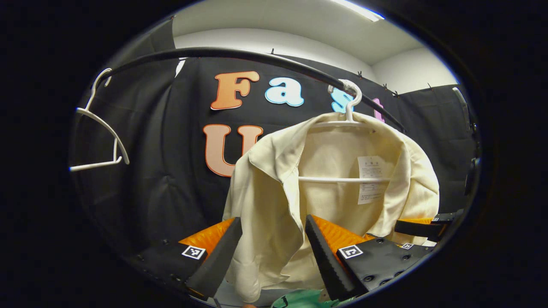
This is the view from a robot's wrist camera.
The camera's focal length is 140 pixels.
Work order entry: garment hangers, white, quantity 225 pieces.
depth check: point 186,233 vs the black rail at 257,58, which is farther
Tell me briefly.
Point 186,233 is the farther one.
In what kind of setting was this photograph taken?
It was taken indoors, in a space lined with black fabric beneath a pale ceiling.
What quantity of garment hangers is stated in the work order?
225 pieces
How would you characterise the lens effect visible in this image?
The image has a strong fisheye distortion, with a dark, rounded border surrounding the view.
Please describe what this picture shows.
A cream garment hangs on a white hanger from a dark rail, with gripper jaws in the foreground, an empty white hanger to the left, and colourful letters on a black backdrop.
